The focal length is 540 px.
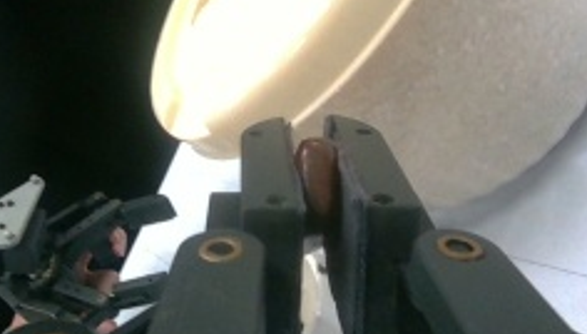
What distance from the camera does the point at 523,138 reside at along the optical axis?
8.83 inches

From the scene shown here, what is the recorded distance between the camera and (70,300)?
38.2 centimetres

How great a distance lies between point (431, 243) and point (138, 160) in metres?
1.261

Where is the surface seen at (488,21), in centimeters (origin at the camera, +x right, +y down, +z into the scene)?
(6.8, -5.1, 19.0)

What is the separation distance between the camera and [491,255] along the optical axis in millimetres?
73

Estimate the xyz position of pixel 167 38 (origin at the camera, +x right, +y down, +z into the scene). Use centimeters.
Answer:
(-6.8, -7.0, 28.7)

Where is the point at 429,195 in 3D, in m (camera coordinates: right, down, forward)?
(0.060, 0.012, 0.249)

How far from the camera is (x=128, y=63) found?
123.0 centimetres

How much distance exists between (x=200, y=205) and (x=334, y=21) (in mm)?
386

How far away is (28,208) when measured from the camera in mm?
386

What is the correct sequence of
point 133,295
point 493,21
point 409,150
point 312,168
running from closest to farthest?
point 312,168 < point 493,21 < point 409,150 < point 133,295

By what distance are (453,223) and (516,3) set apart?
0.126 metres

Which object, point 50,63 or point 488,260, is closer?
point 488,260

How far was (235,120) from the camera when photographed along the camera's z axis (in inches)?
7.54

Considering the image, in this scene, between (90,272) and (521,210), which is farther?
(90,272)

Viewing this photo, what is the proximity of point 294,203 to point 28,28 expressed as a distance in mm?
1209

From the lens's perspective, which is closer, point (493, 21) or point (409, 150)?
point (493, 21)

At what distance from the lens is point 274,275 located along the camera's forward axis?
81mm

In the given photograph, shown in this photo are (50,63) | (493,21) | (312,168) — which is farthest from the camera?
(50,63)

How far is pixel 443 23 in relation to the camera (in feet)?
0.601

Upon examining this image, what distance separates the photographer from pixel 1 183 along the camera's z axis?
3.645 ft

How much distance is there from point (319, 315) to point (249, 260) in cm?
17.1

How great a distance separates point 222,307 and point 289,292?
22 millimetres
